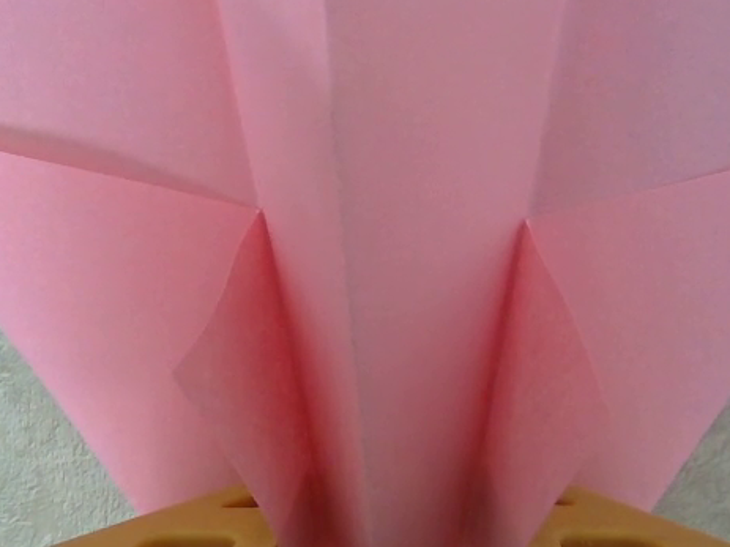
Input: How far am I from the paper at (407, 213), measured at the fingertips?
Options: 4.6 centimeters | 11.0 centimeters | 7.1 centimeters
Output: 4.6 centimeters
